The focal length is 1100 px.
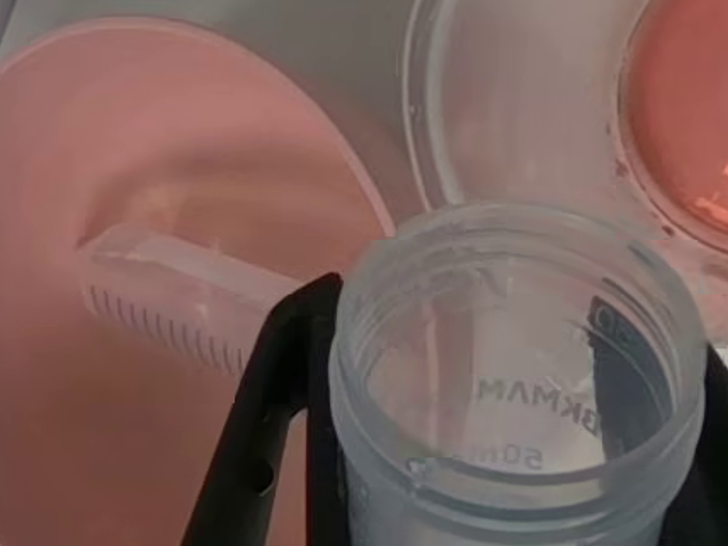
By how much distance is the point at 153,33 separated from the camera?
0.770 ft

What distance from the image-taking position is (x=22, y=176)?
0.938 ft

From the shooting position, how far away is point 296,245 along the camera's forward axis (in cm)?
30.3

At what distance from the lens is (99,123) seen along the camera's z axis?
28.4 centimetres

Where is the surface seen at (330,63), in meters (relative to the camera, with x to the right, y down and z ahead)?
(-0.009, -0.056, 0.304)

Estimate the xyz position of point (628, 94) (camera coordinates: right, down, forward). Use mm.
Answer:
(63, -42, 262)

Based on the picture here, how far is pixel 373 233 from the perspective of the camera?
29.1cm

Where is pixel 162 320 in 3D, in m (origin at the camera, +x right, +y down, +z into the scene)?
(-0.051, 0.012, 0.279)

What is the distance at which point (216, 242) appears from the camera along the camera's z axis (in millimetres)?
310

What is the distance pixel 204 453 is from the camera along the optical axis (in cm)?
31.5

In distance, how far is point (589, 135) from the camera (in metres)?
0.269

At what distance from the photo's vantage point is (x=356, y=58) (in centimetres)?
30.0
